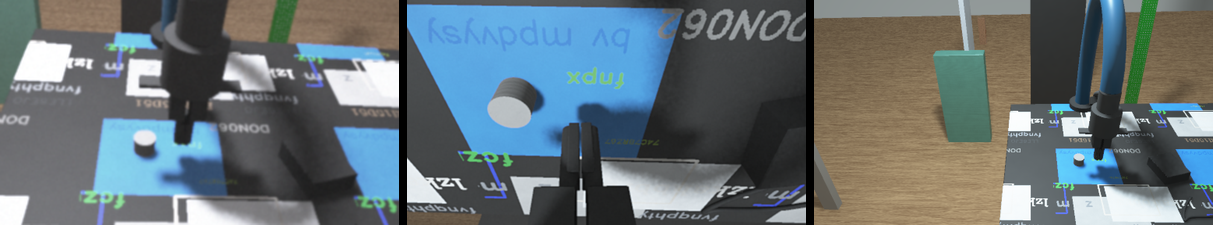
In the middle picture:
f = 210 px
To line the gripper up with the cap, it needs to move 44 mm left.
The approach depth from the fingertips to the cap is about 9 mm.
